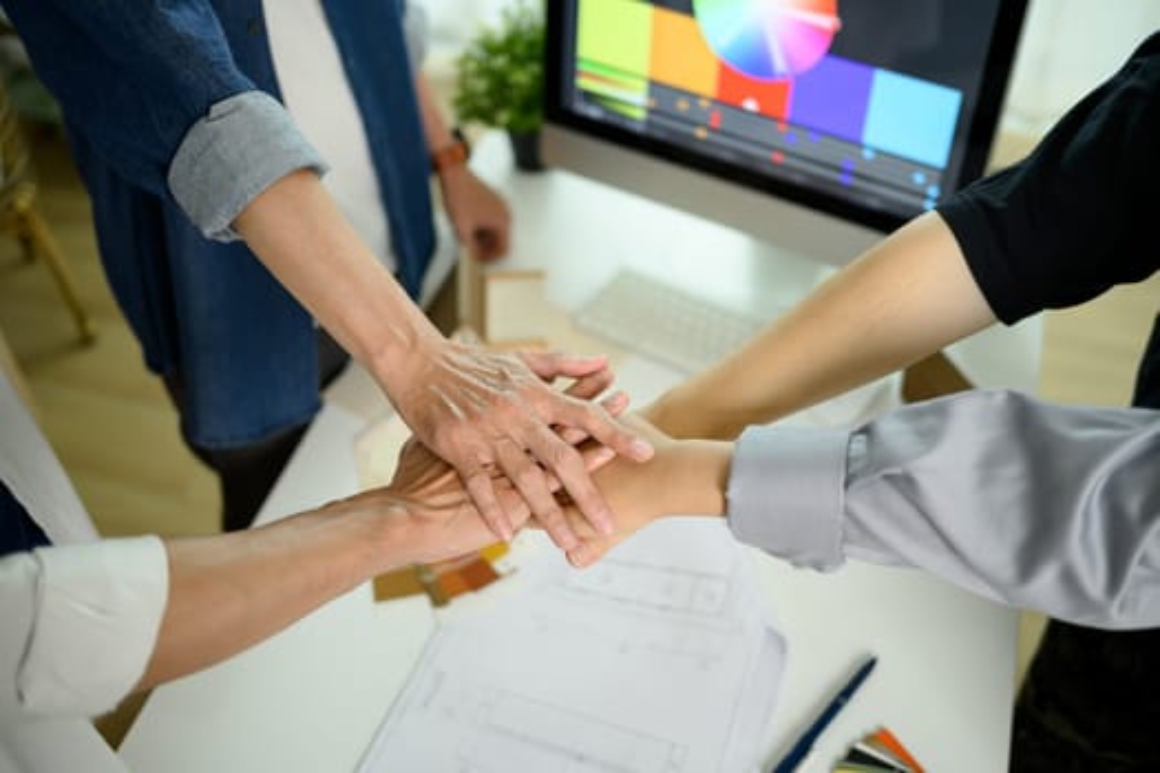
> What's the z-distance of the white keyboard at [666, 321] from the camera? Reply in plain English.
The white keyboard at [666, 321] sits about 196 cm away.
> Along the viewing direction, how far away is the gray sleeve cuff at [237, 160]? Reply in plain English.
That's 155 cm.
